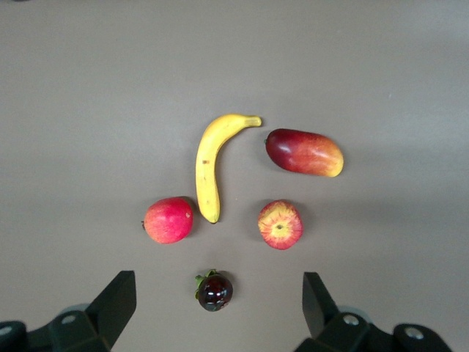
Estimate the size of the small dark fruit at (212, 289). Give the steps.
True span: about 6.1 cm
Endpoints: (203, 276), (224, 306)
Span in the image = sqrt((224 - 203)^2 + (306 - 276)^2) = 37 px
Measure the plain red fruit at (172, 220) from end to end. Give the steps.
True span: about 7.7 cm
Endpoints: (143, 220), (192, 220)
Span in the image = 192 - 143 = 49 px
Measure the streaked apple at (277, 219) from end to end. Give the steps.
True span: about 7.4 cm
Endpoints: (269, 202), (291, 246)
Span in the image = sqrt((291 - 269)^2 + (246 - 202)^2) = 49 px
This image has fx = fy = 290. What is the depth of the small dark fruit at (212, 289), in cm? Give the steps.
Distance from the camera = focal length * true span / span in the image = 290 * 6.1 / 37 = 47.8 cm
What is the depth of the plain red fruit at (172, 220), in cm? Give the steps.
Distance from the camera = focal length * true span / span in the image = 290 * 7.7 / 49 = 45.6 cm
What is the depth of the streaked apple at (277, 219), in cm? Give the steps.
Distance from the camera = focal length * true span / span in the image = 290 * 7.4 / 49 = 43.8 cm
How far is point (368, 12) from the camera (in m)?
0.43
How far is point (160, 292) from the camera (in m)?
0.54
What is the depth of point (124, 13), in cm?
48.1
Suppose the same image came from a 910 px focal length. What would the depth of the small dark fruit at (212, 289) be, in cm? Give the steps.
Distance from the camera = focal length * true span / span in the image = 910 * 6.1 / 37 = 150.0 cm
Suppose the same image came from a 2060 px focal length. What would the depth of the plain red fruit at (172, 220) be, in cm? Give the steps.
Distance from the camera = focal length * true span / span in the image = 2060 * 7.7 / 49 = 323.7 cm
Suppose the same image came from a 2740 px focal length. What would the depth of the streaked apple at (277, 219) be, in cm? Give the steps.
Distance from the camera = focal length * true span / span in the image = 2740 * 7.4 / 49 = 413.8 cm
